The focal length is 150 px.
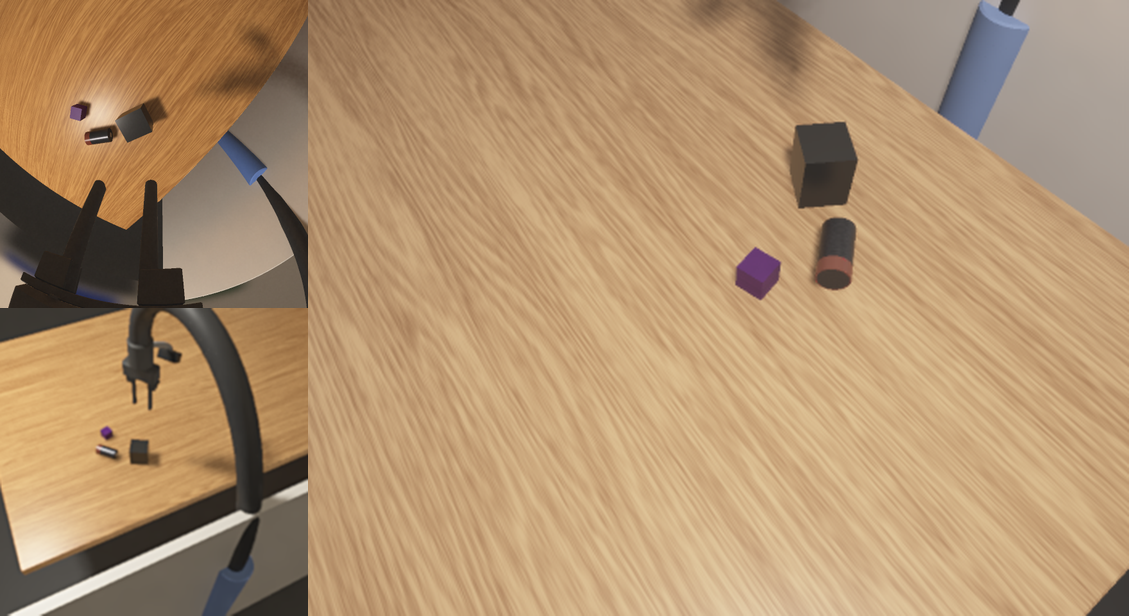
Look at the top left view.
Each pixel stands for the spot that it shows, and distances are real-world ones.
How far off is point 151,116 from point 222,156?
41.1 cm

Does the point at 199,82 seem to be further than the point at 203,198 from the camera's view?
No

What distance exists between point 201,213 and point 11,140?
2.492 ft

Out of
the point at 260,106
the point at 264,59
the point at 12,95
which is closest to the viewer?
the point at 264,59

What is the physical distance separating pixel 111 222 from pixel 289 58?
1097 millimetres

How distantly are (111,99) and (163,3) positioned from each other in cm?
24.8

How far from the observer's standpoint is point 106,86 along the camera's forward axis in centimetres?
28.8

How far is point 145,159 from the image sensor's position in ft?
1.22

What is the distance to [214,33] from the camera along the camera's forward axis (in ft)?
0.73

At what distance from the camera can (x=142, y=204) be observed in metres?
0.45

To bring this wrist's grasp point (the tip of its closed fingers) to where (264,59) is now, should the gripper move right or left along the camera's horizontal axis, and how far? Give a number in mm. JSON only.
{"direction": "right", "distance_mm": 290}

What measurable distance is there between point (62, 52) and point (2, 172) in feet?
8.85

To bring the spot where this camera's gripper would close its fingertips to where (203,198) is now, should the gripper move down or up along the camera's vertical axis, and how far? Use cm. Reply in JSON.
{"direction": "down", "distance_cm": 15.1}

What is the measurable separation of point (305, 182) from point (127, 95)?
0.47 meters

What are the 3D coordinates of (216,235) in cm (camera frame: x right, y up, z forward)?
(19.9, -25.7, 39.2)

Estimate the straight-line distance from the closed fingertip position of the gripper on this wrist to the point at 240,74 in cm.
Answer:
33.2

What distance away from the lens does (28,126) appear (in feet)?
1.09

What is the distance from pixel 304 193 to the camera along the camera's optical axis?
0.21m

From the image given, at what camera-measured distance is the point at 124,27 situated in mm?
223

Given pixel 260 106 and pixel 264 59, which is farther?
pixel 260 106

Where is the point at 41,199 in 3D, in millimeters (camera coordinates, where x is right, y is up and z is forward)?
(-1710, -698, 1718)

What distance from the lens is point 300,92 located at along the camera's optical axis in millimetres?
308

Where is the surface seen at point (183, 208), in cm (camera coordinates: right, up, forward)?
(13.4, -24.4, 62.7)

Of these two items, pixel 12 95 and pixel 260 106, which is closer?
pixel 12 95

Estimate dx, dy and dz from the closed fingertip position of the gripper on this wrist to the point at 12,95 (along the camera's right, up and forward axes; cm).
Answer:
(-41.2, 20.8, 16.1)

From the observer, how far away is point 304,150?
0.838 ft

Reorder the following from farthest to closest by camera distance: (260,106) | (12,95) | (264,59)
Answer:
(260,106), (12,95), (264,59)
